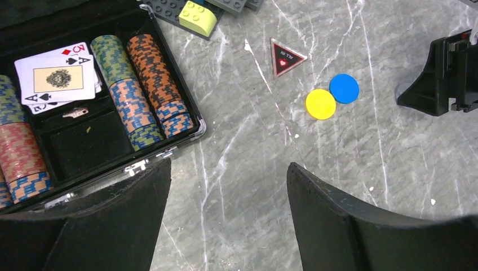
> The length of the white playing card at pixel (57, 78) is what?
90 mm.
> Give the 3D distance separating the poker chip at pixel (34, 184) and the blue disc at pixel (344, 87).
447 mm.
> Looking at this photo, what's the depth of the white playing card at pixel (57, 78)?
318 mm.
